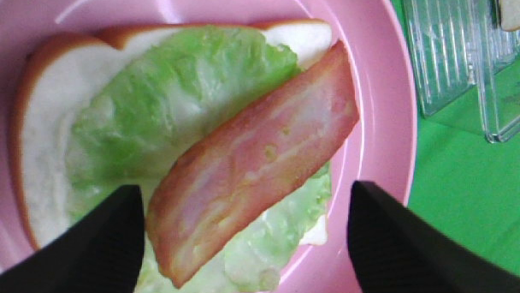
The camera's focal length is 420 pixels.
If a laser pointer held at the green lettuce leaf @ (196,80) put its dot on the white bread slice @ (68,69), in which direction across the image was it shining, left or right? Answer in JSON.
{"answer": "left"}
Suppose a calibration error shifted a marker from the white bread slice @ (68,69) to the bacon strip @ (260,155). In which direction is the shift, left or right? Answer in JSON.
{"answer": "right"}
